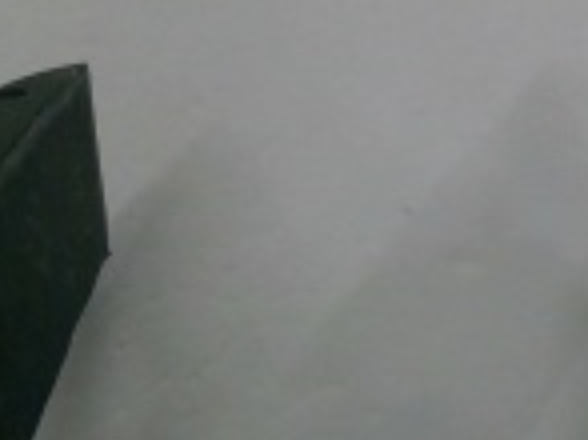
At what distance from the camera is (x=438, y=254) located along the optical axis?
114mm

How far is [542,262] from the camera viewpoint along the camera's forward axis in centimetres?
11.4

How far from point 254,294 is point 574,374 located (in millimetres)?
41

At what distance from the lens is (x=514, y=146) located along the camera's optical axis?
120 mm

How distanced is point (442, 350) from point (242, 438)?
0.027 metres

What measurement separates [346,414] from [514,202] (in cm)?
3.6

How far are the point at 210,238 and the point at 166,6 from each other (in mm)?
38

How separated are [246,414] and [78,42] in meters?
0.059

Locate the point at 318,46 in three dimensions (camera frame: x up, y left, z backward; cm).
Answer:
(2.6, -0.4, -12.6)

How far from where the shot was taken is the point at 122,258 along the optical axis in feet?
0.375

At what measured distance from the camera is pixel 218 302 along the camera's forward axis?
11.2 centimetres

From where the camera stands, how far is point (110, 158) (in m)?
0.119

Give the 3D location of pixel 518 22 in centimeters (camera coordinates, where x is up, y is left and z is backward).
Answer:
(3.0, -3.3, -12.7)

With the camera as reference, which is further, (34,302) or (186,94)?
(186,94)

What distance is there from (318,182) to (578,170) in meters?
0.036

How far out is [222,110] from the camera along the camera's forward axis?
122 mm

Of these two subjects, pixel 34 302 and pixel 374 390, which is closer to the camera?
pixel 34 302

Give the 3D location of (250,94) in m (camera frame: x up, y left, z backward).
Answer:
(0.018, 0.006, -0.123)

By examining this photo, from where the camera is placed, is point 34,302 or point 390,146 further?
point 390,146

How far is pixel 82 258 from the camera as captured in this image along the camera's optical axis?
0.100 meters

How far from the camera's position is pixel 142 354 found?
110mm
